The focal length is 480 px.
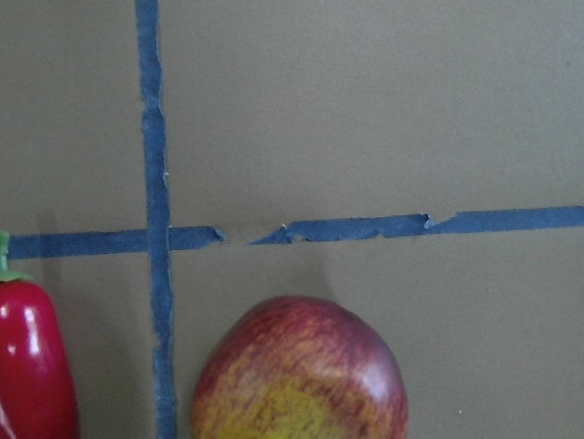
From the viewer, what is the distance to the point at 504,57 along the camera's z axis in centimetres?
23.6

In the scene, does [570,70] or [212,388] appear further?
[570,70]

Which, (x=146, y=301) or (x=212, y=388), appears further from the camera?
(x=146, y=301)

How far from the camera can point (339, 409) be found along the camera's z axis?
15.3 cm

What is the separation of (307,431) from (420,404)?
96 millimetres

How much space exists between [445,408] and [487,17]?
0.615 ft

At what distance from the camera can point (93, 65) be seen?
21.3 cm

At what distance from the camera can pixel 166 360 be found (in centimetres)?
21.3

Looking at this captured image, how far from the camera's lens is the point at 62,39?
0.211 meters

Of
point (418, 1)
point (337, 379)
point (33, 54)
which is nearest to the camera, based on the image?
point (337, 379)

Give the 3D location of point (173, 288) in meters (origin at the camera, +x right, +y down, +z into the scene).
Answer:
(-0.053, 0.030, 0.215)

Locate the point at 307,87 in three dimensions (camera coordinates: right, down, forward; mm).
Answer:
(7, -61, 224)

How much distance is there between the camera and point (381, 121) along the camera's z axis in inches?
8.98

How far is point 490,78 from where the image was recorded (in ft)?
0.771

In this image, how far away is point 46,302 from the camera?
193 millimetres

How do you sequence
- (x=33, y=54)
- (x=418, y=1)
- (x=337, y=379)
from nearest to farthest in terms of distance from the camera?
1. (x=337, y=379)
2. (x=33, y=54)
3. (x=418, y=1)

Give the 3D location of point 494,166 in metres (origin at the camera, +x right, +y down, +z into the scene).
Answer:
(0.097, -0.025, 0.234)

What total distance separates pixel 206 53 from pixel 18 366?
150 mm

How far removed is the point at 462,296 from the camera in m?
0.232

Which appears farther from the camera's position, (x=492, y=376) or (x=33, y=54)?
(x=492, y=376)

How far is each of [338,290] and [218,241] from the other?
59mm

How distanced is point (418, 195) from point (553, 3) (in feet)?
0.390

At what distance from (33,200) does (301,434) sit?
14.9 cm
